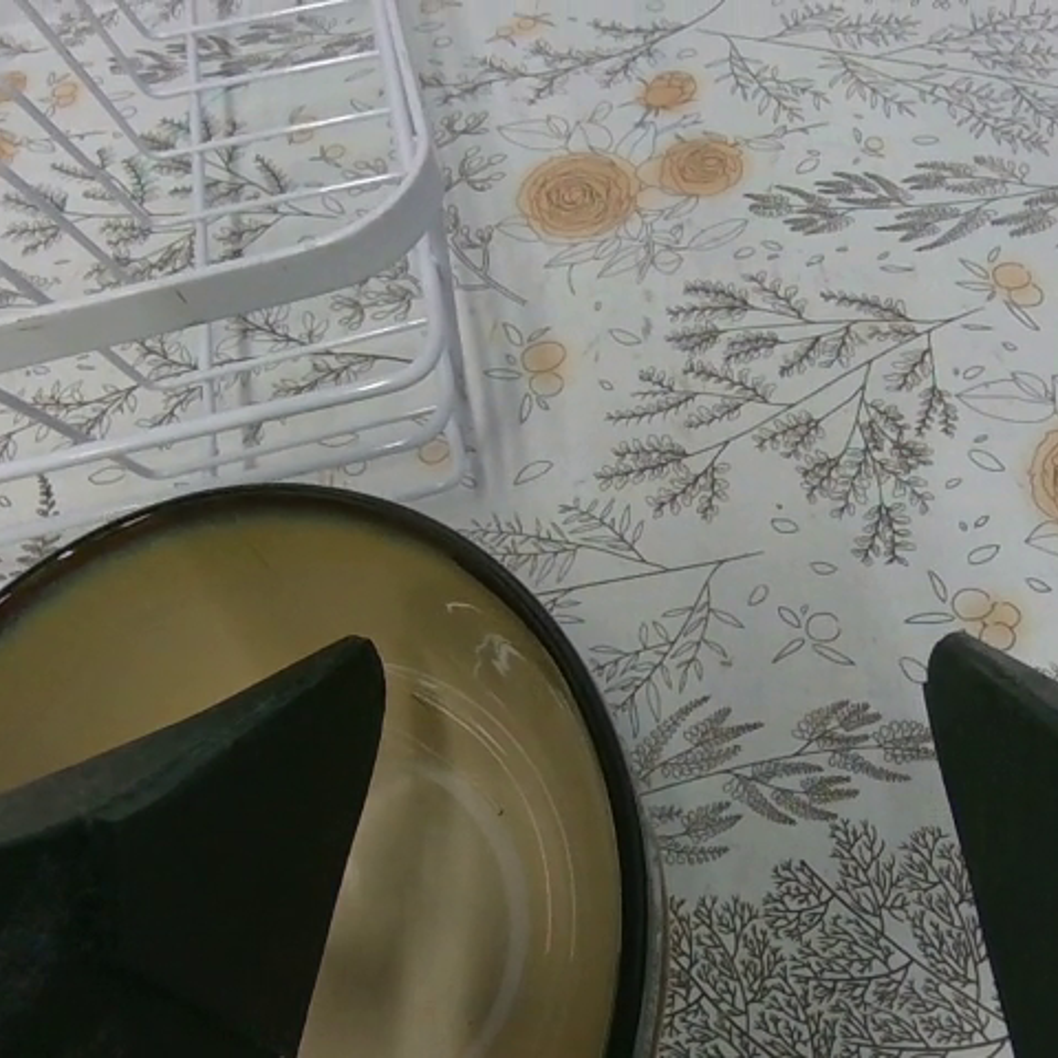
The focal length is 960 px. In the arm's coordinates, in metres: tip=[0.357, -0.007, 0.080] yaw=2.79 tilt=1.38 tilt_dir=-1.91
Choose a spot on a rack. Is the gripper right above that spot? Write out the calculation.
Rack: pixel (73, 307)
Going straight down, the gripper lands at: (681, 782)
Offset right in the picture ≈ -0.083 m
Offset up in the picture ≈ 0.043 m
Picture right, in the arm's axes = (cos(yaw), sin(yaw)) = (cos(2.79), sin(2.79)) = (-0.939, 0.344)
Picture up, in the arm's axes = (-sin(yaw), cos(yaw)) = (-0.344, -0.939)
Move = offset right · picture right + offset up · picture up = -0.083 · (-0.939, 0.344) + 0.043 · (-0.344, -0.939) = (0.063, -0.069) m
New position = tip + move = (0.357, -0.007) + (0.063, -0.069) = (0.420, -0.076) m
Length of the move = √(0.063² + (-0.069)²) = 0.093 m
Lined up (within 0.02 m)? 0.093 ≥ 0.02, so no
